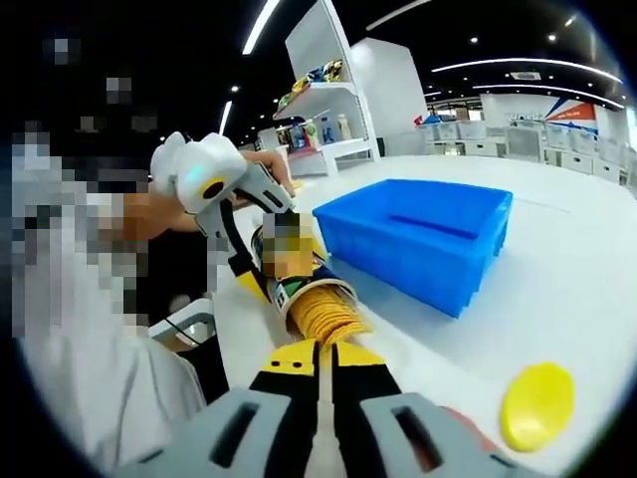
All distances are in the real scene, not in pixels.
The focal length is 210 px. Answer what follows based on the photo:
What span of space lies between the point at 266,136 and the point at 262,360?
261.90 inches

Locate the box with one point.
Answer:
[418,239]

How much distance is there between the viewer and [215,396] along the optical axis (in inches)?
7.29

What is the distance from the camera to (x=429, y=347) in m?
0.140

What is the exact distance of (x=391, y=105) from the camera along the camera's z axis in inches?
89.40

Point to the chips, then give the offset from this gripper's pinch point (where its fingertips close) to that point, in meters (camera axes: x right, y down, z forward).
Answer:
[323,311], offset (-0.015, -0.005, 0.014)

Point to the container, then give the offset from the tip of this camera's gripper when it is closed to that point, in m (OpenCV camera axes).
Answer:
(294, 274), offset (-0.040, -0.027, 0.042)

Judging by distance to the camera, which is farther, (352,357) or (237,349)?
(237,349)

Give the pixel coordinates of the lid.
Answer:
(537, 405)

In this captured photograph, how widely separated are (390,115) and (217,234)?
9.199ft

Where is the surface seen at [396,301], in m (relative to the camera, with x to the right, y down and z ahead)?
(0.068, 0.062, 0.198)

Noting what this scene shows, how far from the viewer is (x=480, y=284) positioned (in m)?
0.174

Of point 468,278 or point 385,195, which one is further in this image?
point 385,195

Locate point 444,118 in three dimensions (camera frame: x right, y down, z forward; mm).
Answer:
(1423, -1514, 1991)

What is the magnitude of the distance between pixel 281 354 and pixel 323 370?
0.088 m

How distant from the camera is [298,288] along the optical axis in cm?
15.4

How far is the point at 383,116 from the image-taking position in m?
2.343

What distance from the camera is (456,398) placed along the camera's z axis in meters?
0.091

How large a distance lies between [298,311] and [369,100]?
3.054m

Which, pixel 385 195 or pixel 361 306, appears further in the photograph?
pixel 385 195

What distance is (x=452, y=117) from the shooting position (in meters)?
1.901
